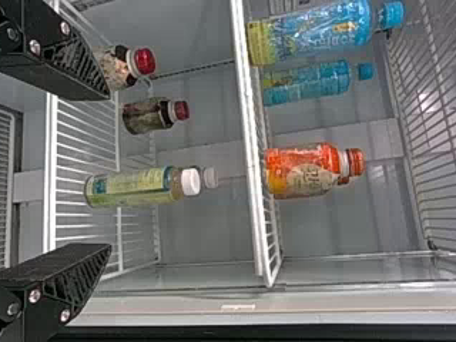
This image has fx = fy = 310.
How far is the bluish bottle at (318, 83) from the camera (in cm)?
56.4
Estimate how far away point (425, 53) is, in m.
0.509
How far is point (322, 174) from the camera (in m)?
0.404
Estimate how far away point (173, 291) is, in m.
0.393
